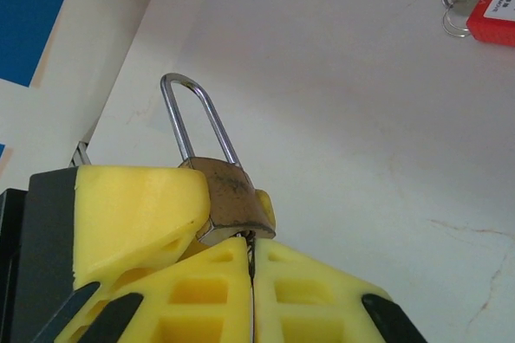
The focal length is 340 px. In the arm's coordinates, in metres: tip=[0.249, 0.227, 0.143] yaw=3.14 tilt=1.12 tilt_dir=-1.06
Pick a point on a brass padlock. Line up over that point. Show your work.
Brass padlock: pixel (238, 213)
Spot straight below the gripper: (432, 274)
Offset right in the image ≈ -0.002 m
Offset up in the image ≈ 0.012 m
Image right, in the arm's axes = (cos(yaw), sin(yaw)) = (cos(3.14), sin(3.14)) = (-1.000, 0.002)
Image up, in the arm's axes = (-sin(yaw), cos(yaw)) = (-0.002, -1.000)
Move = offset right × image right + offset up × image up = -0.002 × (-1.000, 0.002) + 0.012 × (-0.002, -1.000) = (0.002, -0.012) m
Target = tip + move = (0.249, 0.227) + (0.002, -0.012) = (0.251, 0.215) m
Length of the move = √(0.002² + (-0.012)²) = 0.012 m
Already lined up (within 0.02 m)? 0.012 < 0.02, so yes
